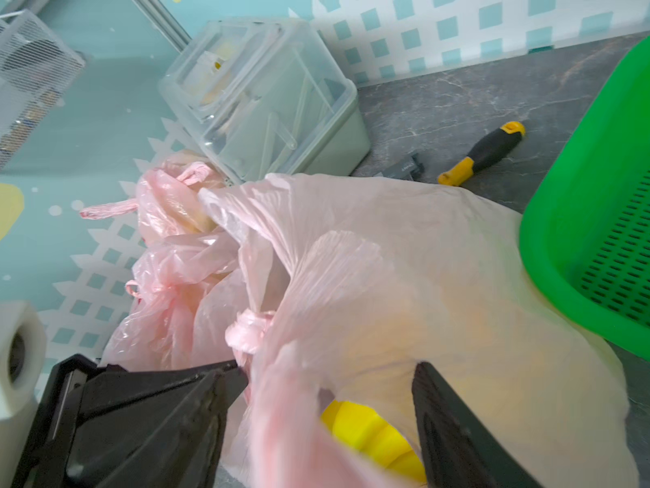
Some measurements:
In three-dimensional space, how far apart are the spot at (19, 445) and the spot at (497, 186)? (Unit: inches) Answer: The spot at (497, 186) lies at a distance from the spot at (19, 445) of about 17.7 in.
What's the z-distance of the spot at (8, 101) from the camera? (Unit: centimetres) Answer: The spot at (8, 101) is at a depth of 37.9 cm.
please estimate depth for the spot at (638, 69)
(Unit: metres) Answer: From the lens, the spot at (638, 69) is about 0.231 m away.
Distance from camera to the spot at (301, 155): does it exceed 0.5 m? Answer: No.
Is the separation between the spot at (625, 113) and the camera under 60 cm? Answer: Yes.
